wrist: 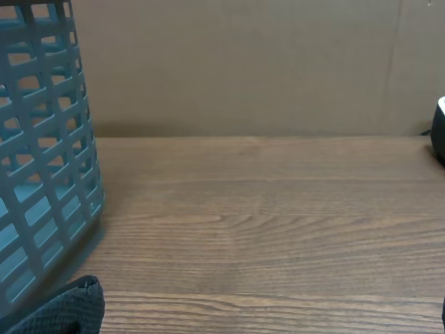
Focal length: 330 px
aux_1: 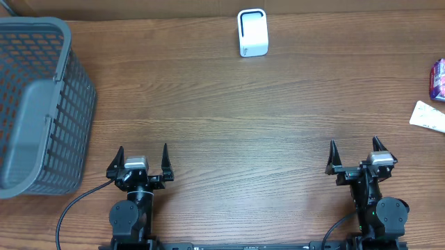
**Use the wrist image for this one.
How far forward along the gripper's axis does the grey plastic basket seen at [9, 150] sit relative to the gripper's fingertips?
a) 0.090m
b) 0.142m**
b

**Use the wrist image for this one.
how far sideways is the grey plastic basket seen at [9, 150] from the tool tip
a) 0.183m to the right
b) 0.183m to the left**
b

